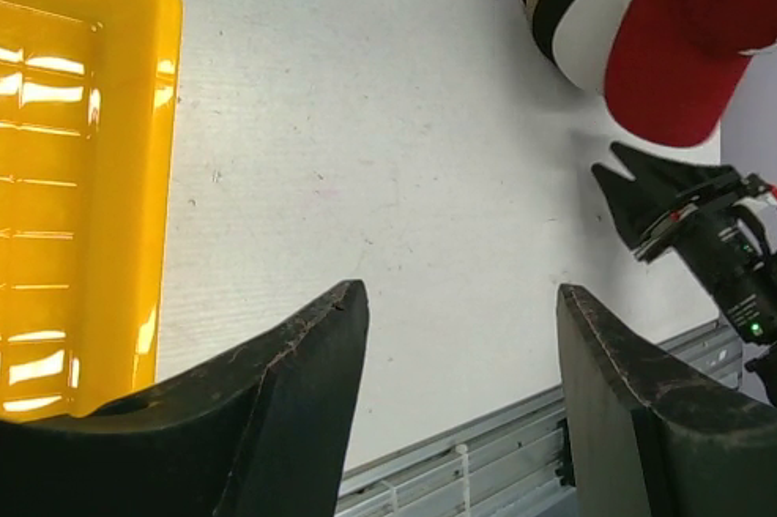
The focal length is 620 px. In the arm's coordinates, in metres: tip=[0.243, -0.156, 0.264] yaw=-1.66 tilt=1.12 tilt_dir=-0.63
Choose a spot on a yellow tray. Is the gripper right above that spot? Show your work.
Yellow tray: at (87, 16)
Going straight down, the gripper lands at: (170, 264)
Gap right in the image ≈ -0.024 m
Gap up in the image ≈ 0.115 m
Image right, in the arm's axes = (cos(yaw), sin(yaw)) = (cos(-1.66), sin(-1.66)) = (-0.089, -0.996)
Image up, in the arm's axes = (-sin(yaw), cos(yaw)) = (0.996, -0.089)
Move = gap right × image right + gap up × image up = -0.024 × (-0.089, -0.996) + 0.115 × (0.996, -0.089) = (0.117, 0.014) m
Target = tip + move = (0.243, -0.156) + (0.117, 0.014) = (0.360, -0.142) m
Distance to move = √(0.117² + 0.014²) = 0.118 m
Lined up (within 0.02 m)? 0.118 ≥ 0.02, so no
